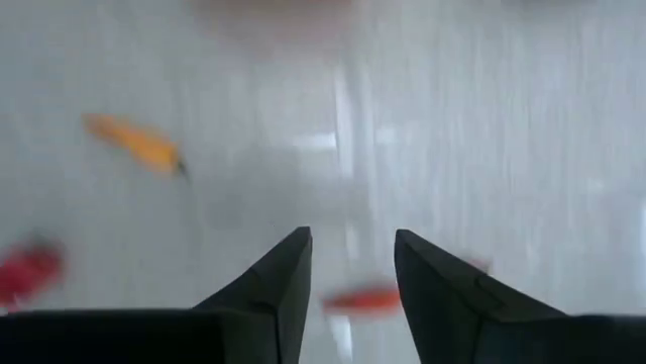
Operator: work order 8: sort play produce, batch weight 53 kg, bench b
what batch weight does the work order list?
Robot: 53 kg
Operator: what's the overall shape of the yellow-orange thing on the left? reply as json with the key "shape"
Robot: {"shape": "long and tapered"}
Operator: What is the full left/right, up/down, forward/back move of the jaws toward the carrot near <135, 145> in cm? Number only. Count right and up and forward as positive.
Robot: (-12.1, 1.0, 9.1)
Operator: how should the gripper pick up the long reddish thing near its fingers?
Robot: close the fingers gently across its narrow middle so it doesn't get squashed or roll away.
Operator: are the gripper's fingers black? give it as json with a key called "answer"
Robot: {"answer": "yes"}
